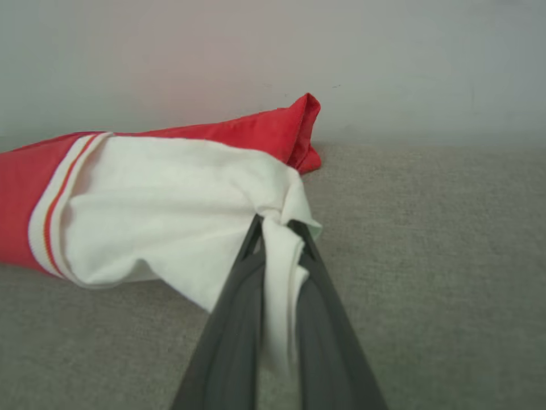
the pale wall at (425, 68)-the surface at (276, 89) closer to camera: pale wall at (425, 68)
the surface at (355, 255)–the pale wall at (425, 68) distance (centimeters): 26.4
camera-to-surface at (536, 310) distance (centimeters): 14.9
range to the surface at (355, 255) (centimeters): 18.1
